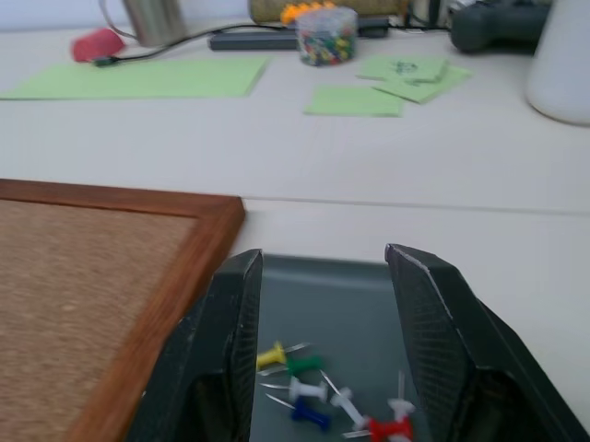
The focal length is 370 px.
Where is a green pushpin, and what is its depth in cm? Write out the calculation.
Location: (293, 367)
Endpoints: (268, 368), (322, 364)
Span in pixels = √((322 − 268)² + (368 − 364)²) = 54 px
Real span ≈ 2.2 cm
Distance = focal length × real span / span in pixels = 370 × 2.2 / 54 = 15.1 cm
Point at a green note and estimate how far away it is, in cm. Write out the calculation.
Location: (333, 100)
Endpoints: (313, 100), (402, 102)
Span in pixels = √((402 − 313)² + (102 − 100)²) = 89 px
Real span ≈ 7.6 cm
Distance = focal length × real span / span in pixels = 370 × 7.6 / 89 = 31.6 cm
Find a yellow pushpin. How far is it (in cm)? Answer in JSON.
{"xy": [275, 354], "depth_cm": 14.6}
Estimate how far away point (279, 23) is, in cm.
48.6
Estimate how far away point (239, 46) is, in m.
0.43
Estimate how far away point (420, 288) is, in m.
0.08
